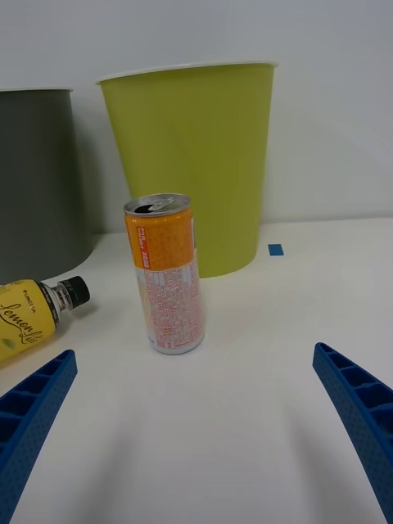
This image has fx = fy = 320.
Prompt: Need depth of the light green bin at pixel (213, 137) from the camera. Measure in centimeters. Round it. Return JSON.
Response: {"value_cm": 32}

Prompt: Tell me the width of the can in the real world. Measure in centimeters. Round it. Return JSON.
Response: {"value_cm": 5}

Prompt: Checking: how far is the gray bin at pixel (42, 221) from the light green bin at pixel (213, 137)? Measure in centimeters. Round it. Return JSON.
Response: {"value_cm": 25}

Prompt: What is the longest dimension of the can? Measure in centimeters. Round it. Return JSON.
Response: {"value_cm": 14}

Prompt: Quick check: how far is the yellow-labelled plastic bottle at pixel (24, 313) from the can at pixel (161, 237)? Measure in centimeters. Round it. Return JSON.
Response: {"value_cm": 15}

